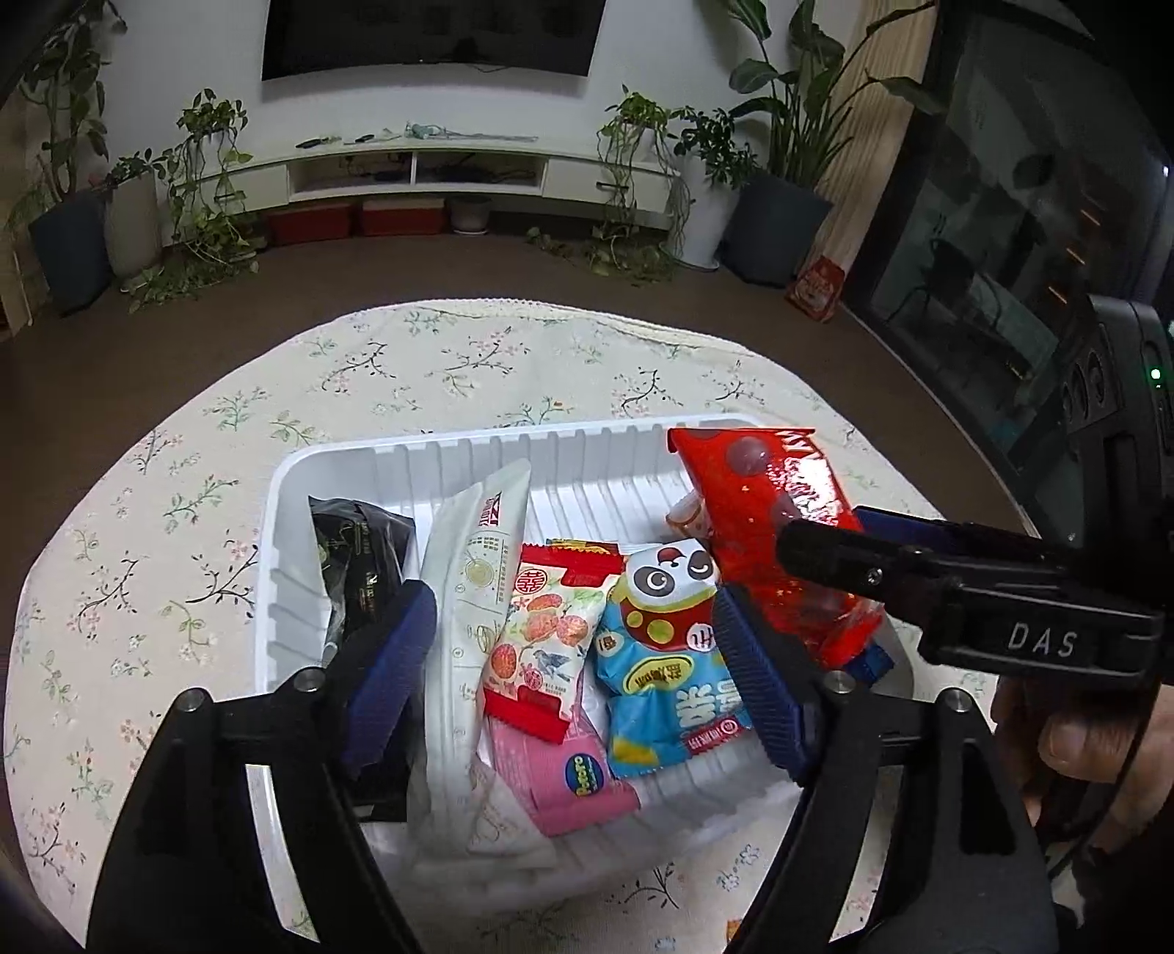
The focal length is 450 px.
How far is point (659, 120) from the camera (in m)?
1.43
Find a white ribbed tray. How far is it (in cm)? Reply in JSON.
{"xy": [609, 478], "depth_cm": 24.8}
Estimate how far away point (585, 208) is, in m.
1.74
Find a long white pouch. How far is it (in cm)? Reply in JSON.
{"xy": [467, 823], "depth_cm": 10.5}
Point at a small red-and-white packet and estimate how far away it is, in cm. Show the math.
Position in the image: (560, 588)
Edges: (506, 622), (587, 649)
Span in pixels = sqrt((587 - 506)^2 + (649 - 622)^2) = 85 px
Real span: about 3.1 cm
Distance from the camera = focal length * real span / span in pixels = 450 * 3.1 / 85 = 16.4 cm
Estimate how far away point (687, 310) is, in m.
1.53
